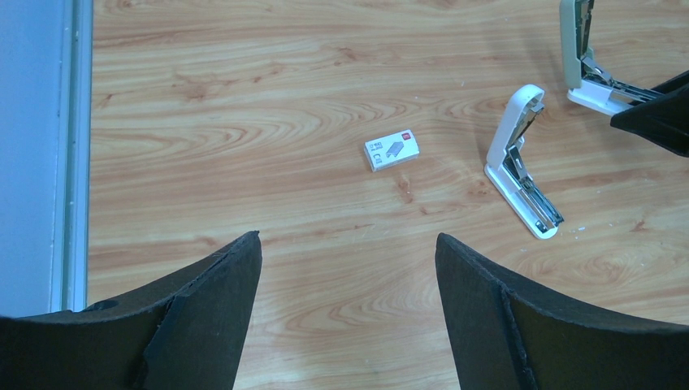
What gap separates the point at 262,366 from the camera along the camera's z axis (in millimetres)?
326

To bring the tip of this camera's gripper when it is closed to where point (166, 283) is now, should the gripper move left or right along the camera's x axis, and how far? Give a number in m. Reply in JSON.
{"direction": "left", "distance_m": 0.045}

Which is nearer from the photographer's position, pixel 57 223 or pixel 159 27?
pixel 57 223

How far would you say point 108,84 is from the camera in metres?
0.382

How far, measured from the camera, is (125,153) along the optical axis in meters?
0.364

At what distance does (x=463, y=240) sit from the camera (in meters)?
0.379

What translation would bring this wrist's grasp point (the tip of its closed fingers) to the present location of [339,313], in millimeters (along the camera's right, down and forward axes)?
(-10, 96, 196)

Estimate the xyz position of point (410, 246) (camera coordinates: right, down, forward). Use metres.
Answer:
(0.063, 0.051, 0.371)

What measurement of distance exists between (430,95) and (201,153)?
0.887 feet

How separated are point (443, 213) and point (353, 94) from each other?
0.171m

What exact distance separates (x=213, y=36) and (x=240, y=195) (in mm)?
200

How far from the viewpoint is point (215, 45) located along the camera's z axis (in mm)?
409

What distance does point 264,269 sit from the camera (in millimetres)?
349

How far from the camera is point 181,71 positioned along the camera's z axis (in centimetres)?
39.6

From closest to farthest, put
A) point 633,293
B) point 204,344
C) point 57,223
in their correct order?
1. point 204,344
2. point 57,223
3. point 633,293

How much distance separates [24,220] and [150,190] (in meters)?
0.105

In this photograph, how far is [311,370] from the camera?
32.9 cm

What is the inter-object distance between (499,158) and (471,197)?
2.07 inches

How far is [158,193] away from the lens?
0.357m

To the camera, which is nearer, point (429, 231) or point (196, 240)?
point (196, 240)

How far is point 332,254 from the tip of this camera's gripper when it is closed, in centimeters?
21.5

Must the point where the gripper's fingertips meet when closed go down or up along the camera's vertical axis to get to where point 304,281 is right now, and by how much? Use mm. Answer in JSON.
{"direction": "down", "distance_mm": 65}

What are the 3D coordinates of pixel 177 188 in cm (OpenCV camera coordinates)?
(-17.9, -1.1, 36.1)

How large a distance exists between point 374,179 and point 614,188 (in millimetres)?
292

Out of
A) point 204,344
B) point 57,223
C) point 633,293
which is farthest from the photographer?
point 633,293

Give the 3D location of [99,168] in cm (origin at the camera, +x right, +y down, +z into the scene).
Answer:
(-25.8, -3.1, 35.7)

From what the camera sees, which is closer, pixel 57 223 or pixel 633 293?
pixel 57 223
